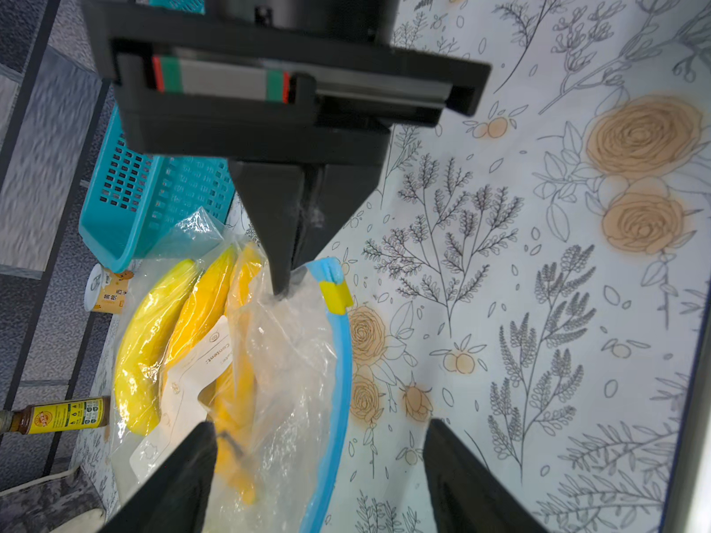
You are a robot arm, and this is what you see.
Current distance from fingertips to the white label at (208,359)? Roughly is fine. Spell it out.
one hundred sixty-seven millimetres

